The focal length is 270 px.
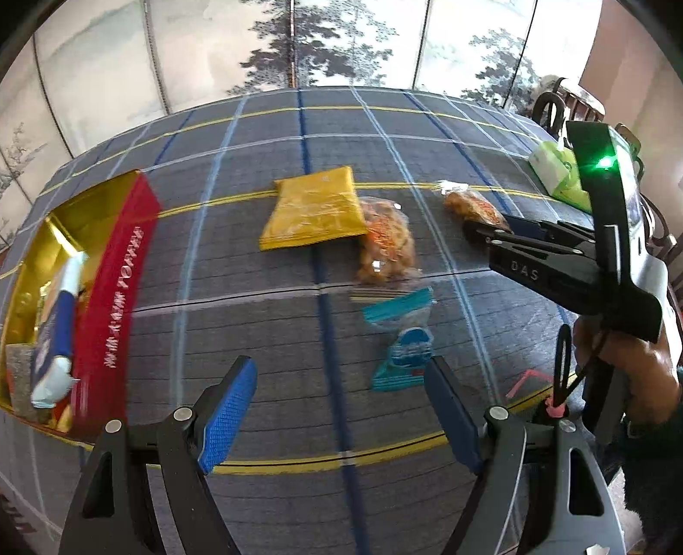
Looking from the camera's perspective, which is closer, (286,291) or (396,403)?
(396,403)

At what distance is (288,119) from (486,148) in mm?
294

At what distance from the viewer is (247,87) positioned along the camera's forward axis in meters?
0.718

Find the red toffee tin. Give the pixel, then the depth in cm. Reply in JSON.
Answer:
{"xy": [113, 298], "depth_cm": 13.5}

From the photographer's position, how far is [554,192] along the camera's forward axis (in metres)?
0.271

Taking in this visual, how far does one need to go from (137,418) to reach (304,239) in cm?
17.2

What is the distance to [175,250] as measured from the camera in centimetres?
19.4

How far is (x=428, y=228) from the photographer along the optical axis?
0.219 metres

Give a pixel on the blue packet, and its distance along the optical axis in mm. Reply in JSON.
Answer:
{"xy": [402, 350], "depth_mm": 137}

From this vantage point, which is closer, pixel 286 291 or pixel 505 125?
pixel 286 291

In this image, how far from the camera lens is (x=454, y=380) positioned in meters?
0.085

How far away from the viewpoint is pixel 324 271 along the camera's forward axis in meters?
0.187

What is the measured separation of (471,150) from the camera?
12.38 inches

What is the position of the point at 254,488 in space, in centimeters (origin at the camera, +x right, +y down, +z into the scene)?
(-4.8, 11.5, 10.7)

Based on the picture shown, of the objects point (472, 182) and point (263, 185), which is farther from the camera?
point (472, 182)

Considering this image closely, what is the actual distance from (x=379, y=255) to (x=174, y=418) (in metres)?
0.147

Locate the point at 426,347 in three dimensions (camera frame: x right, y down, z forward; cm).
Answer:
(4.7, 3.8, 13.8)

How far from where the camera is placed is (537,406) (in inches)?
5.33

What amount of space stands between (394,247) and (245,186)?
0.159 m
